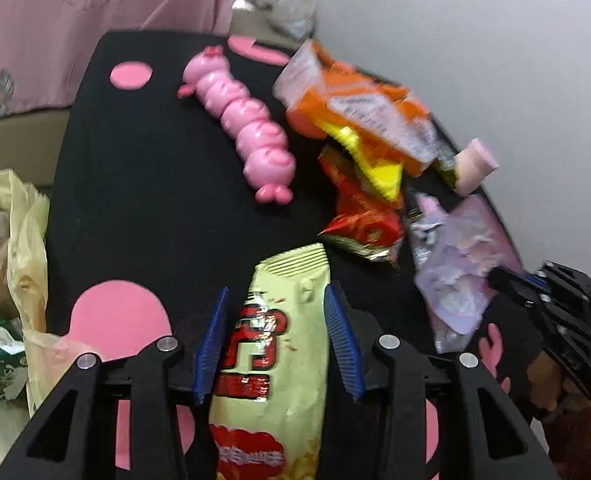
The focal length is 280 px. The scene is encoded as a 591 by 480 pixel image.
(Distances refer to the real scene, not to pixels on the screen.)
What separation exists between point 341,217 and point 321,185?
3.5cm

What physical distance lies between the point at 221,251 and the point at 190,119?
10.7cm

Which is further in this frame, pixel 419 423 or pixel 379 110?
pixel 379 110

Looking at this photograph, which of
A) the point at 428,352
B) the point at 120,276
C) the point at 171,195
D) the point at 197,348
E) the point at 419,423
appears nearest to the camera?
the point at 419,423

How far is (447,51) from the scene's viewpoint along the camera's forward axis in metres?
0.649

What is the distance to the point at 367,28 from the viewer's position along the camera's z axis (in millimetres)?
990

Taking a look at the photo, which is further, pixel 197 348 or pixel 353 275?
pixel 353 275

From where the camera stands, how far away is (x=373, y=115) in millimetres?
165

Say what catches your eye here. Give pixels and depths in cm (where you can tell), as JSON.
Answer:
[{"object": "black table", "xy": [143, 163], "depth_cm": 14.6}, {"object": "yellowish trash bag", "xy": [22, 226]}, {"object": "pink caterpillar toy", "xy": [247, 127], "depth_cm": 16.9}, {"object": "yellow-green snack bag", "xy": [278, 388], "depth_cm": 9.4}, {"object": "clear purplish plastic wrapper", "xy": [458, 262]}, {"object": "red packet", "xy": [364, 217], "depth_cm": 16.6}]

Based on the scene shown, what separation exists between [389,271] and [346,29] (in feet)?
4.839

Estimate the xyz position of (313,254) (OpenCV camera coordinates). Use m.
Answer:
(0.009, 0.007, 0.137)

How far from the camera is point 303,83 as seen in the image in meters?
0.151

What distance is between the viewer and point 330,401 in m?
0.129

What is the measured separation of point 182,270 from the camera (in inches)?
5.09

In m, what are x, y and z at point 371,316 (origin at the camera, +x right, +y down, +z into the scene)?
(0.028, 0.028, 0.096)

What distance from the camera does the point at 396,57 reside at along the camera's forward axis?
0.872m

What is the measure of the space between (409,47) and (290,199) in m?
1.041

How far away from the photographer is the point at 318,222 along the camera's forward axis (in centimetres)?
18.2
